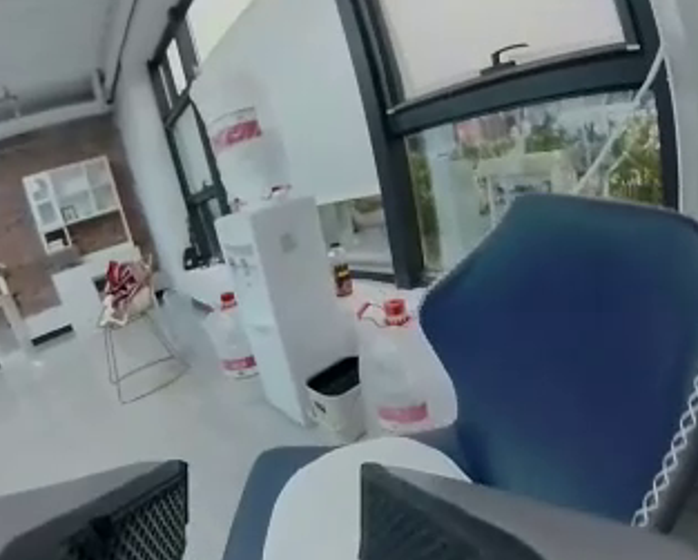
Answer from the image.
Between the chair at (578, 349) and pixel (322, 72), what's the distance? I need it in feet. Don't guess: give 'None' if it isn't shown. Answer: About 5.3 feet.
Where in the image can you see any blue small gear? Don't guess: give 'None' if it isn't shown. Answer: None
